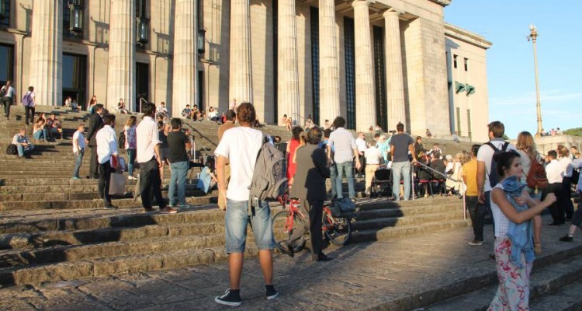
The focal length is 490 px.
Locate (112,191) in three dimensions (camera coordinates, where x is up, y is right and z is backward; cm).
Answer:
(-63, -313, -854)

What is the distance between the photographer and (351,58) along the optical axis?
34.9m

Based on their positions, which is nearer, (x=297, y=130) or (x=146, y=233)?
(x=146, y=233)

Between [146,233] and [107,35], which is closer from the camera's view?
[146,233]

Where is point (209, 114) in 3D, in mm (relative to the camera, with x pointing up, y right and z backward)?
(1962, -3943, -23469)

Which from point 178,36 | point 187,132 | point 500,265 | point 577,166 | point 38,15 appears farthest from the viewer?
point 178,36

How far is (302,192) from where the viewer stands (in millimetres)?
6562

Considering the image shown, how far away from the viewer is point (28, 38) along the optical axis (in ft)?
69.8

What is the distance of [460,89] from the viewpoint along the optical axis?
42.8 meters

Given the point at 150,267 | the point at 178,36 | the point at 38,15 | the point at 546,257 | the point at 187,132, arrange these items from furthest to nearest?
the point at 178,36, the point at 38,15, the point at 187,132, the point at 546,257, the point at 150,267

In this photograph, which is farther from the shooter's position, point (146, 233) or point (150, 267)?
point (146, 233)

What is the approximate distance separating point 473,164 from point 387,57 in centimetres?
2584

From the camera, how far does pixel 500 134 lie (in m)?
6.70

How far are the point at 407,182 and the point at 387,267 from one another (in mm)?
5832

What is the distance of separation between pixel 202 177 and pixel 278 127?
43.6ft

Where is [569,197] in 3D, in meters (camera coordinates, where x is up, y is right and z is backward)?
(-0.96, 6.48, -11.32)

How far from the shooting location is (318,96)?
32.8 metres

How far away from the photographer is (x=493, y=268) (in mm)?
5789

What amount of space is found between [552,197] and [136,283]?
3913 mm

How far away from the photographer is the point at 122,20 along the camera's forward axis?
2108cm

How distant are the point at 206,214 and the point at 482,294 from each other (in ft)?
14.4

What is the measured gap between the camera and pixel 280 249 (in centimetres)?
677

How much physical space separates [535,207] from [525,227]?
192mm
